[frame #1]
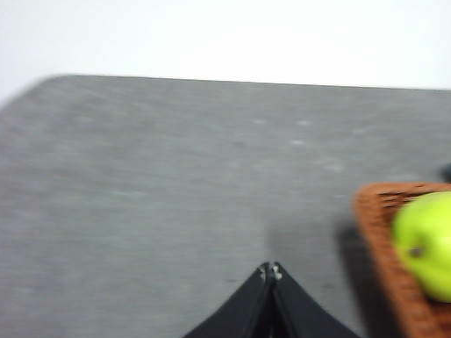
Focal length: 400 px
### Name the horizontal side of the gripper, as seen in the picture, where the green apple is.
right

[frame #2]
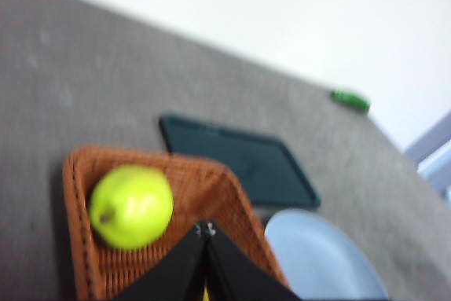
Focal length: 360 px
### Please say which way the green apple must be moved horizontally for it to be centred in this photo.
right

